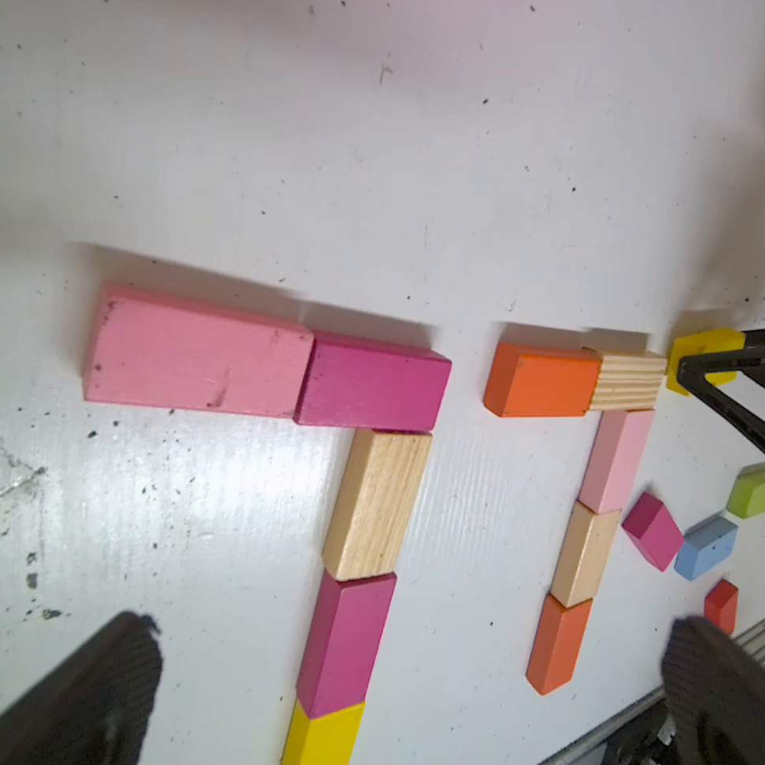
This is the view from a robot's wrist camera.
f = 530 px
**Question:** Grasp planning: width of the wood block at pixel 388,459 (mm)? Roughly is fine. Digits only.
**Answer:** 31

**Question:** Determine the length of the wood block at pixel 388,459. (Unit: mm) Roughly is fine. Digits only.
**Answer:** 59

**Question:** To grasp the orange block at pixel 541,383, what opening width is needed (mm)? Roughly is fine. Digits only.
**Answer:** 31

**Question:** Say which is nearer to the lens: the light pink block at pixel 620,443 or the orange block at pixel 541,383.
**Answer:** orange block

